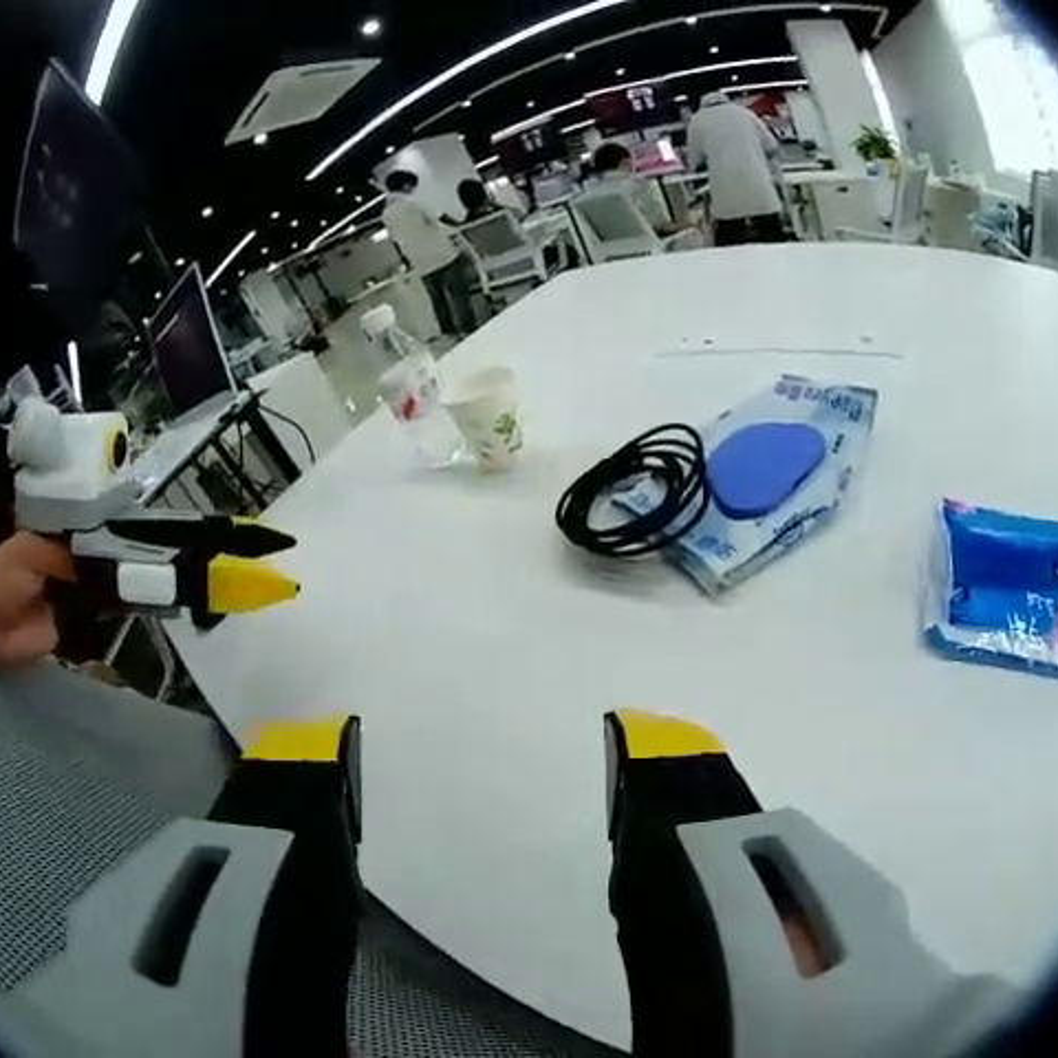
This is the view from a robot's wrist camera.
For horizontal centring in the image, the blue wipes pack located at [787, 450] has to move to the left.
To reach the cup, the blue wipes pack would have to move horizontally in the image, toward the left.
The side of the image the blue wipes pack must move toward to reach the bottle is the left.
